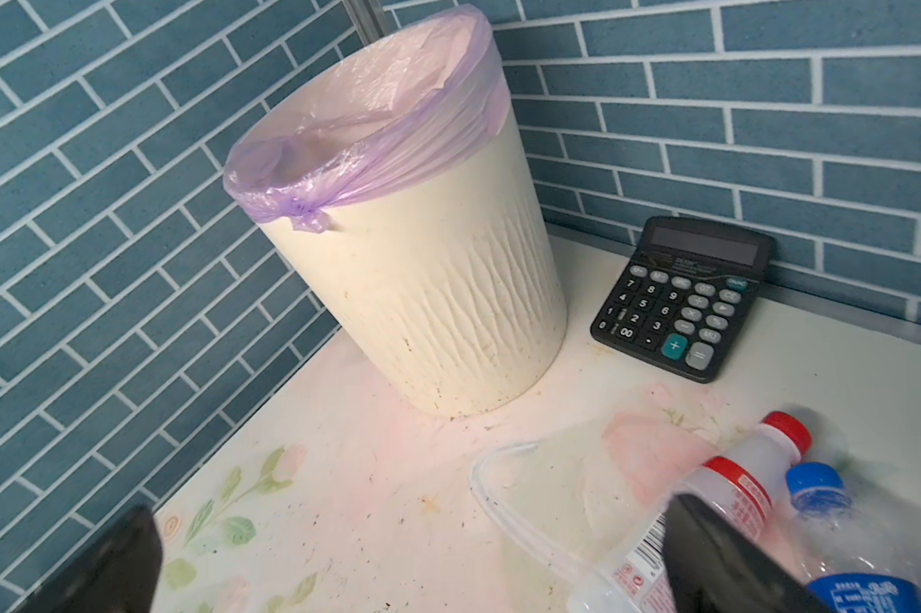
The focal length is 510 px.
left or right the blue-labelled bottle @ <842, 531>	right
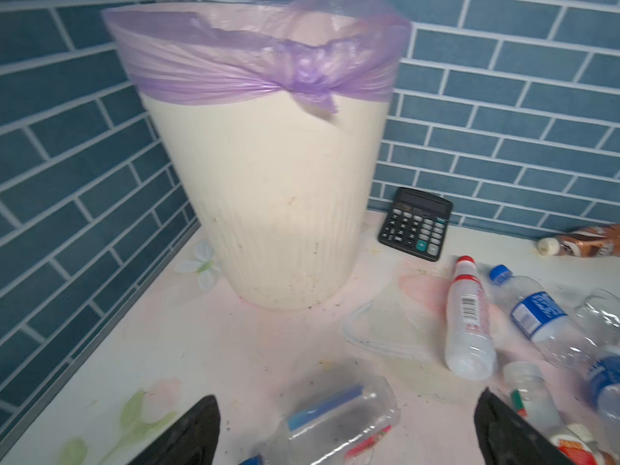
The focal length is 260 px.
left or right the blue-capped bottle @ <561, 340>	right
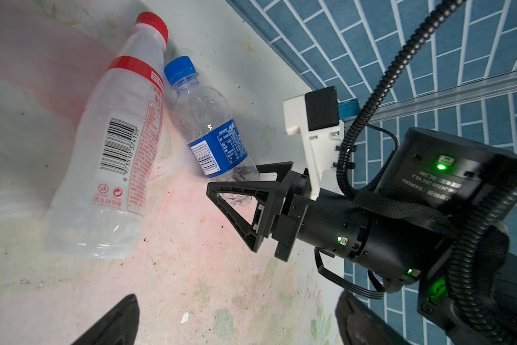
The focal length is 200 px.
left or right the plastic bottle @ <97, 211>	left
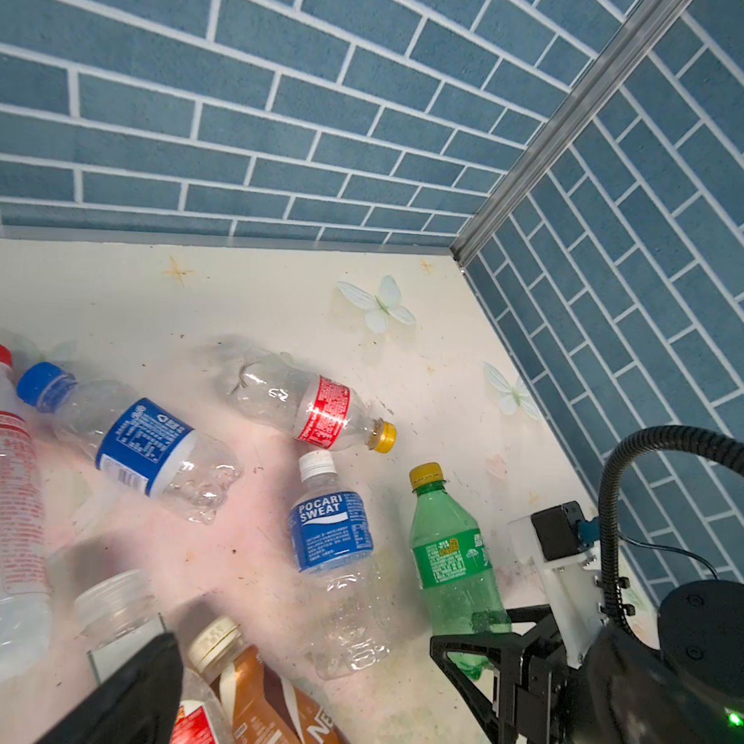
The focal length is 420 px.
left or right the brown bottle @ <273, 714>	left
